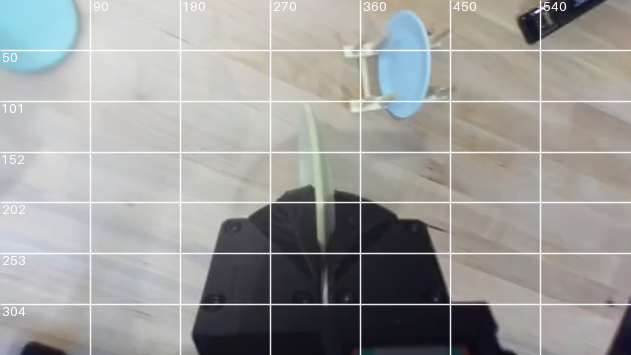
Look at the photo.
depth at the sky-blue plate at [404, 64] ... 40 centimeters
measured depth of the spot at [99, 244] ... 44 centimeters
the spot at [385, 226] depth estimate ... 15 centimeters
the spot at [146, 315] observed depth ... 45 centimeters
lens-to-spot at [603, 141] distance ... 52 centimeters
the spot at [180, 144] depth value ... 44 centimeters
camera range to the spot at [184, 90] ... 44 centimeters
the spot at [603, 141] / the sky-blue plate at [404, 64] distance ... 34 centimeters
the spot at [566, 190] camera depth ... 52 centimeters
